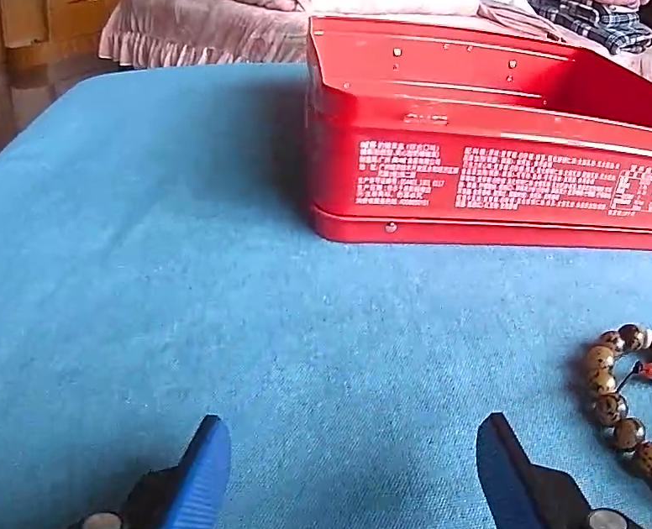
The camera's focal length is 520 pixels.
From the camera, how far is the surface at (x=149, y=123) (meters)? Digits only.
0.347
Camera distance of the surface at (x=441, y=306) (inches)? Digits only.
7.7
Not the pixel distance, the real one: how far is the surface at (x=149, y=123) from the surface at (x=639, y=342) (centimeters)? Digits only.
33.1
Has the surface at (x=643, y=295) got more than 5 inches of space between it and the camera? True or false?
true
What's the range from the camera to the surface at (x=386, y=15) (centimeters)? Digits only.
120.4
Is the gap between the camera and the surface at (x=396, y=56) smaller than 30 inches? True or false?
true
